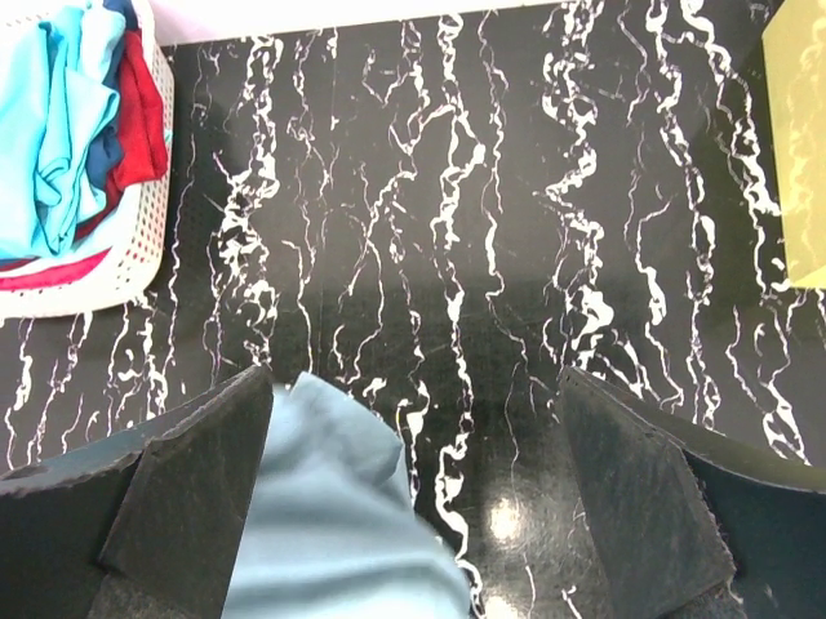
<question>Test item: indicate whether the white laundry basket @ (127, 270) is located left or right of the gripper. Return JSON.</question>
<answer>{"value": "left"}</answer>
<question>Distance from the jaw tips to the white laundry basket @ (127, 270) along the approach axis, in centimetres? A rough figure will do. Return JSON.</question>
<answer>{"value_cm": 24}</answer>
